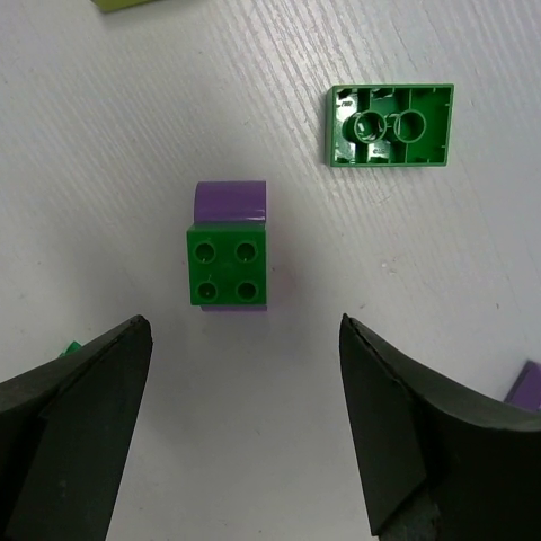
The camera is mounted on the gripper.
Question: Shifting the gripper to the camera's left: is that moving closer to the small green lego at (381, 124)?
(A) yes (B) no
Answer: (B) no

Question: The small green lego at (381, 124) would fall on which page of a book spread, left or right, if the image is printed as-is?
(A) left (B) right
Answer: (B) right

